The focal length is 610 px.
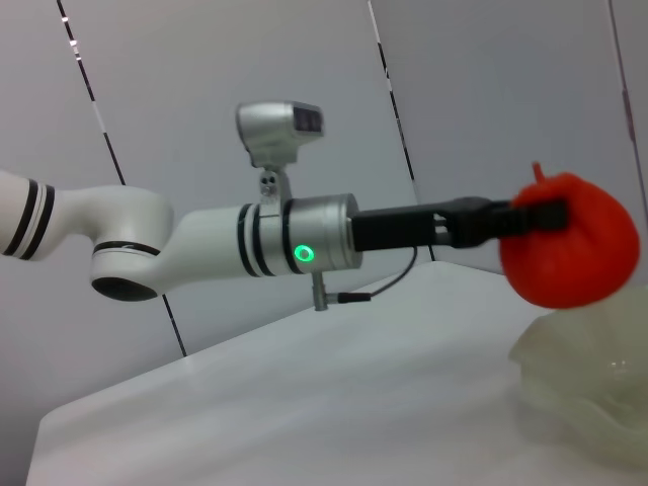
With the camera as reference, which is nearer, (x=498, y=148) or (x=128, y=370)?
(x=498, y=148)

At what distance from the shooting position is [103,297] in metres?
0.832

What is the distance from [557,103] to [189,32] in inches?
18.71

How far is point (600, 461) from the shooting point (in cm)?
41.1

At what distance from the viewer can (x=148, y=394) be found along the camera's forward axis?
29.66 inches

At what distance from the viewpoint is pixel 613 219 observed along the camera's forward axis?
37.6cm

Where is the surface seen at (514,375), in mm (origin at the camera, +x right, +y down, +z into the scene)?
(165, 117, 552)

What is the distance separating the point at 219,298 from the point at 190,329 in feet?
0.194

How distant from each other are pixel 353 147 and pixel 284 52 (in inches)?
6.55

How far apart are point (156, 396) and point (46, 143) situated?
0.348 meters

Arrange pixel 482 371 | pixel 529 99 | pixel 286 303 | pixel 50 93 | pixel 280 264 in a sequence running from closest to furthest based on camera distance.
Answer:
1. pixel 280 264
2. pixel 482 371
3. pixel 529 99
4. pixel 50 93
5. pixel 286 303

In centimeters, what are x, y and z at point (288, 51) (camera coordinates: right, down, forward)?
(-5.9, -26.9, 85.6)

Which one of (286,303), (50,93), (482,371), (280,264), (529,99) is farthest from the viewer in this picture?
(286,303)

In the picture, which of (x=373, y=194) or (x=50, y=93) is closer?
(x=50, y=93)

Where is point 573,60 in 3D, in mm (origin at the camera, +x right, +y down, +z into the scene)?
(234, -177, 596)

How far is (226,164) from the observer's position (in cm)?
85.6

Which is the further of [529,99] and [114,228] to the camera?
[529,99]

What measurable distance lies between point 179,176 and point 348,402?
417 mm

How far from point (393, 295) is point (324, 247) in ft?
1.427

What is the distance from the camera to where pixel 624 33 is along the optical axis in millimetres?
538

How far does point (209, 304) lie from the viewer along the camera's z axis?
879mm

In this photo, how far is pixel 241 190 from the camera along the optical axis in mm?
868

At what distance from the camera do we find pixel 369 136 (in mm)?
911
